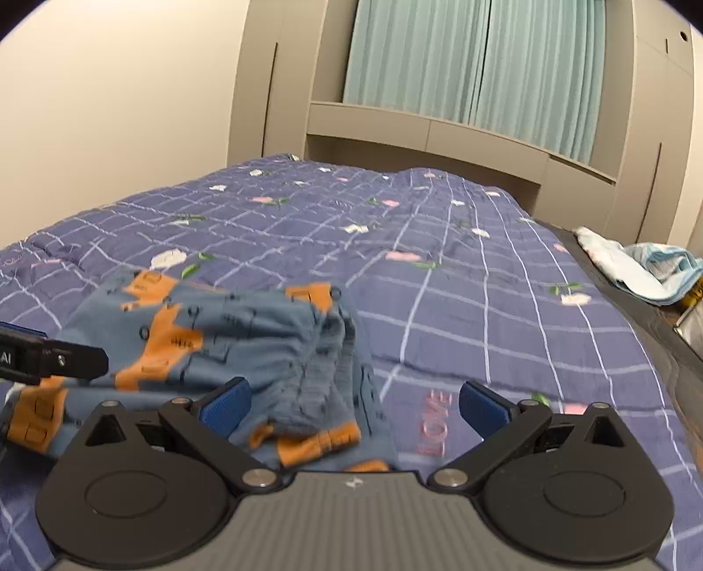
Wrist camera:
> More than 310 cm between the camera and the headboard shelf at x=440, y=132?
no
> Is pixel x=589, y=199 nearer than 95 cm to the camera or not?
no
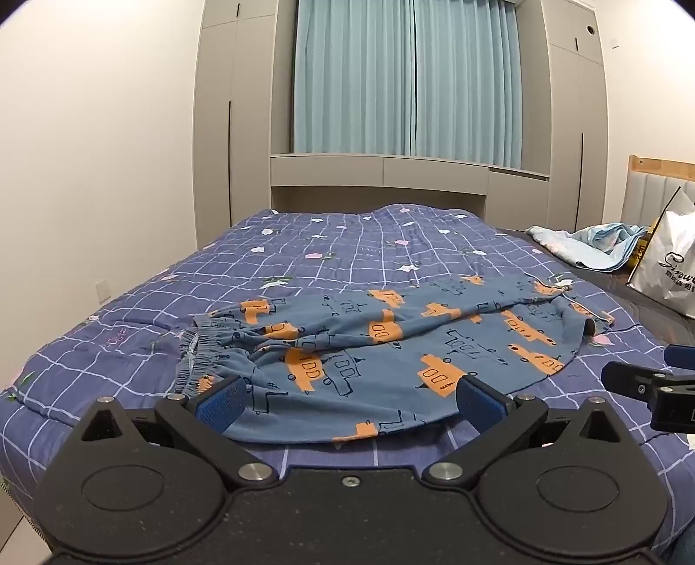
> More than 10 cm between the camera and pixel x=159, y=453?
no
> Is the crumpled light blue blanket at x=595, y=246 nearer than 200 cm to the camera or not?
yes
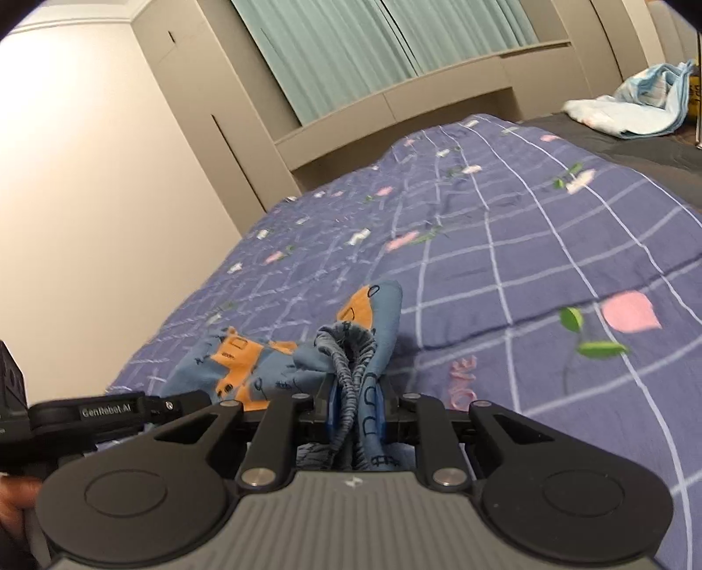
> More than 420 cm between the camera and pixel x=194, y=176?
no
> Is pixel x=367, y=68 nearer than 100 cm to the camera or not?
no
